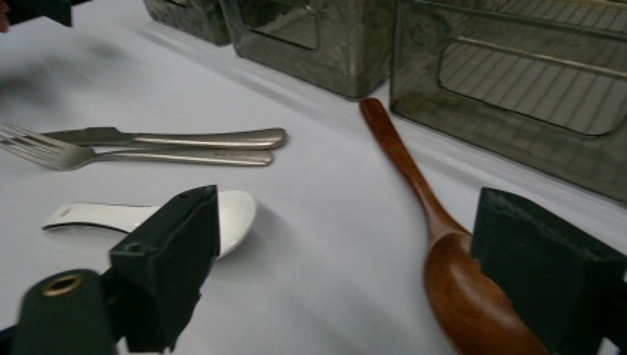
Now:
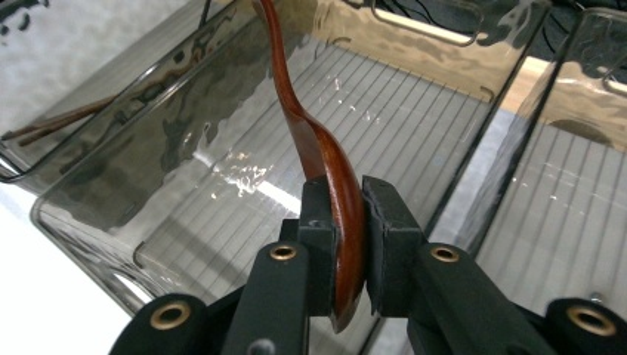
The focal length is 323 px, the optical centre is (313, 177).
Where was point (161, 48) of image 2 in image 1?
out of view
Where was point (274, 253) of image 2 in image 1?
on the gripper
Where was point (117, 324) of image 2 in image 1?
[225, 76]
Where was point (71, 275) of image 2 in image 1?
[196, 61]
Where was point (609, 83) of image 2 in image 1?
out of view
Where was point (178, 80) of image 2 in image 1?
out of view
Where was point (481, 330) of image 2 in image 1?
on the gripper
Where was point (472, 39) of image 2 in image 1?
out of view
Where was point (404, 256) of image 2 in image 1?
on the gripper
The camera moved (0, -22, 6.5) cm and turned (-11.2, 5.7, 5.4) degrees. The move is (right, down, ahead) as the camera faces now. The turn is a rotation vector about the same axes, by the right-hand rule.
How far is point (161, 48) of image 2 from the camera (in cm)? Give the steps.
Match in image 1: out of view, so can't triangulate
Estimated depth ≈ 31.1 cm
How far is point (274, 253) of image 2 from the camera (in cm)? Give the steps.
Match in image 1: it moves with the camera, so can't triangulate
Estimated depth ≈ 6.9 cm
